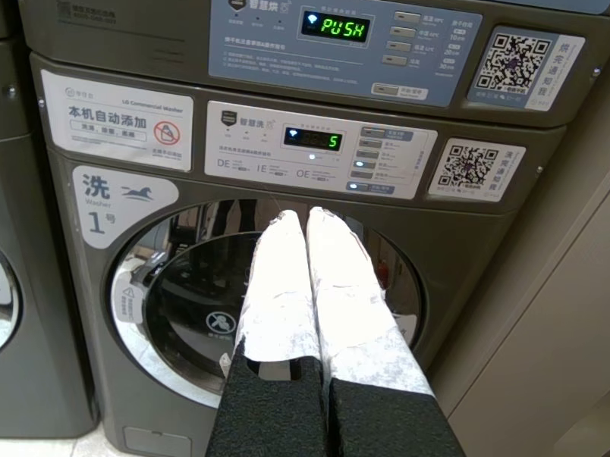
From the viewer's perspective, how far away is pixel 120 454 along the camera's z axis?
116.2 centimetres

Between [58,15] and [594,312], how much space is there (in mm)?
869

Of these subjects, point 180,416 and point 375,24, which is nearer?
point 375,24

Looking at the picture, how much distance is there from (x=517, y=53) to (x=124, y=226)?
54.9cm

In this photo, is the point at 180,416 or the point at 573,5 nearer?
the point at 573,5

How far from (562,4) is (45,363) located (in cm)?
102.6

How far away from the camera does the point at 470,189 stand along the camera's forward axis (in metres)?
0.68

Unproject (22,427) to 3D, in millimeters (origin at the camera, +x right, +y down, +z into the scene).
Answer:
(-672, 472, 1101)

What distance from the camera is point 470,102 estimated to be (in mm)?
594

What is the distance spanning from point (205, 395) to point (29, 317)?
36.3 centimetres

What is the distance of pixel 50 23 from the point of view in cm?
52.8

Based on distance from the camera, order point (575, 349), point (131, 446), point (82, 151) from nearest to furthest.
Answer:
point (82, 151)
point (575, 349)
point (131, 446)

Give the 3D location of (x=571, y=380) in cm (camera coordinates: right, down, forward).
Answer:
(48.9, 28.0, 93.8)

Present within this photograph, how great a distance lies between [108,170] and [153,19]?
218mm

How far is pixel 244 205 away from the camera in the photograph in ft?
2.23

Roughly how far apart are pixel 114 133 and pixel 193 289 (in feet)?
0.96

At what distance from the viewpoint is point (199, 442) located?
43.55 inches

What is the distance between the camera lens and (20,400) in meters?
1.03

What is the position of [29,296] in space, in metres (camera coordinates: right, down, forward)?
(-0.489, 0.121, 0.834)

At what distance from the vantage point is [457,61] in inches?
21.98

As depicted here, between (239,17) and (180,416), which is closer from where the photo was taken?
(239,17)

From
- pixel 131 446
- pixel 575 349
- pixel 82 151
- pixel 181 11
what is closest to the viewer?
pixel 181 11

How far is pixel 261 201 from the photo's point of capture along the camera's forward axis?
675 millimetres
